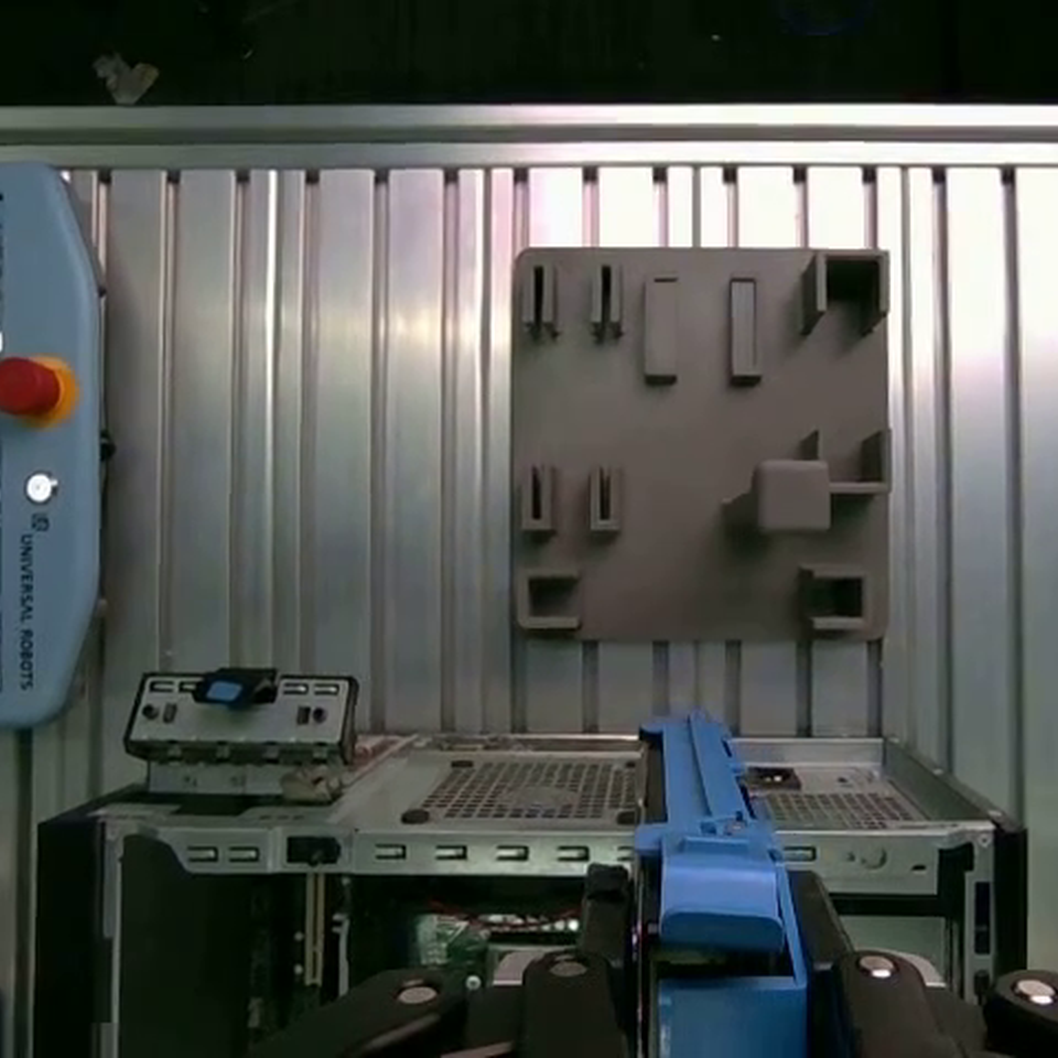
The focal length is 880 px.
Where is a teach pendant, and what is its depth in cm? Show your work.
Location: (14, 441)
Edges: (25, 164), (25, 726)
Size in pixels = 726 − 164 = 562 px
True size ≈ 29.2 cm
Depth = focal length × true size / size in pixels = 880 × 29.2 / 562 = 45.7 cm
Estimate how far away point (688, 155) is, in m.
0.492
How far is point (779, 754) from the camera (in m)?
0.468
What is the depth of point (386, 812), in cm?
33.4
